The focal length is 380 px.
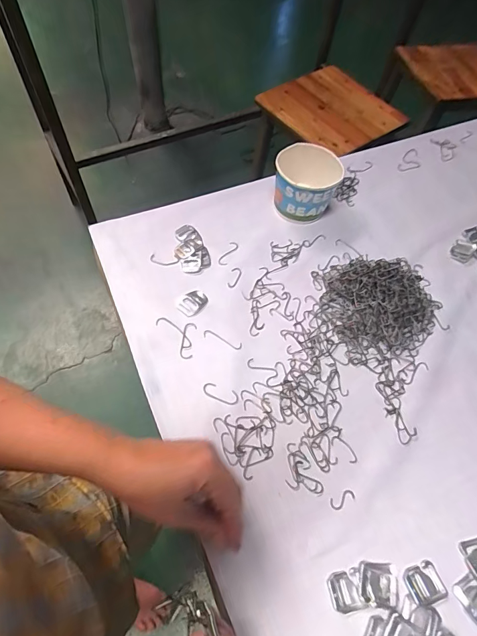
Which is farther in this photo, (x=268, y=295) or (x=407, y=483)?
(x=268, y=295)

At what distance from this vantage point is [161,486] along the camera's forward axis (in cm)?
29.1

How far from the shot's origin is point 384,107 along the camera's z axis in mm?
1005

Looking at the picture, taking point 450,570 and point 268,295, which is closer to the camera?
point 450,570

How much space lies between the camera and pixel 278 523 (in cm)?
37.8

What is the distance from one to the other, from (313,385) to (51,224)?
1.61 meters

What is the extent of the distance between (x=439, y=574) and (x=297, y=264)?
0.38m

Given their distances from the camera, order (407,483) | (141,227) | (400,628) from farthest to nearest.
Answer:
1. (141,227)
2. (407,483)
3. (400,628)

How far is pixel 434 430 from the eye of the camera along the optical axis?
1.418ft

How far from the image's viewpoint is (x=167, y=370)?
0.44 metres

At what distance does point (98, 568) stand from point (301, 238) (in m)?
0.47

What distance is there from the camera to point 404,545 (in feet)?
1.23

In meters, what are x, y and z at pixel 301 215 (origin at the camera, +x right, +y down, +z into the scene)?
(0.092, -0.150, 0.561)

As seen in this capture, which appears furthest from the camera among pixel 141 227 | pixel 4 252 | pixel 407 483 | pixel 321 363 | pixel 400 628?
pixel 4 252

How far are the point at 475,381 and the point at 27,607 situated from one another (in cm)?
49.3

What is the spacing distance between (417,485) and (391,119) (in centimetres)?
92.6

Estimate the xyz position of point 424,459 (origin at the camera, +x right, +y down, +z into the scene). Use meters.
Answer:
(0.203, 0.154, 0.415)

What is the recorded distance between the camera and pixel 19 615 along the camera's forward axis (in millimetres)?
237

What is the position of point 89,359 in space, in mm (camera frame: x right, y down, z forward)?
(-496, 137, 1268)

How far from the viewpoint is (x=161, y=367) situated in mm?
442

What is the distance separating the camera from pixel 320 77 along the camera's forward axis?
3.454ft

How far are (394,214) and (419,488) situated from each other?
39.6 cm

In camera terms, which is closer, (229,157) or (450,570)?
(450,570)
